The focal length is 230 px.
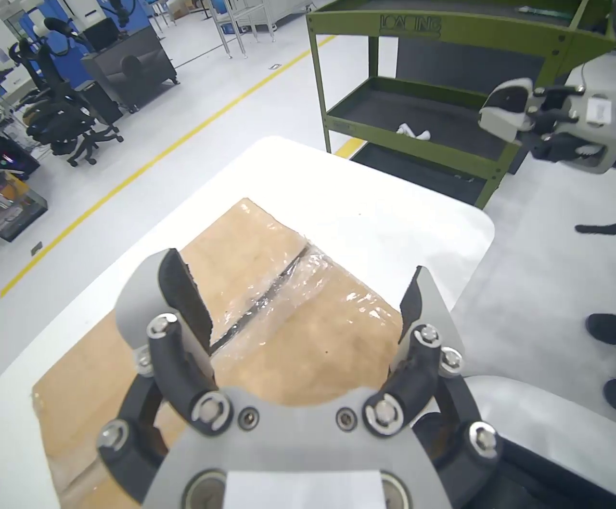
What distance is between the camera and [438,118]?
82.6cm

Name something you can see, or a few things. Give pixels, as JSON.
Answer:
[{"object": "box", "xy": [268, 309]}]

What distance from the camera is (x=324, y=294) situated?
0.19 meters

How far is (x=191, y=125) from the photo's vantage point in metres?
2.21

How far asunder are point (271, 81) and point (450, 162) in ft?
7.99

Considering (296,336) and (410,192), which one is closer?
(296,336)

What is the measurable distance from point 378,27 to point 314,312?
76.5 centimetres

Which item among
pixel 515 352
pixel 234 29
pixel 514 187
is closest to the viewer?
pixel 515 352

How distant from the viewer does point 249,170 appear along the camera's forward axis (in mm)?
574

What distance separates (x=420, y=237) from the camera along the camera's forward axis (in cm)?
38.8

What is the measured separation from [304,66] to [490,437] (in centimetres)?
317.3

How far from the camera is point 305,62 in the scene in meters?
2.46

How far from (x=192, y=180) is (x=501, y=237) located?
6.316 ft

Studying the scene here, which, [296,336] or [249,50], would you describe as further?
[249,50]

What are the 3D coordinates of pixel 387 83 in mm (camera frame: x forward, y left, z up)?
(981, -388, 770)

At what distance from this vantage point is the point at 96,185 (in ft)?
6.51

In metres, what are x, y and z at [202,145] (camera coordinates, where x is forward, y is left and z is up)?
(1.954, 0.843, 0.966)

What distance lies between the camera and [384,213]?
1.404 feet
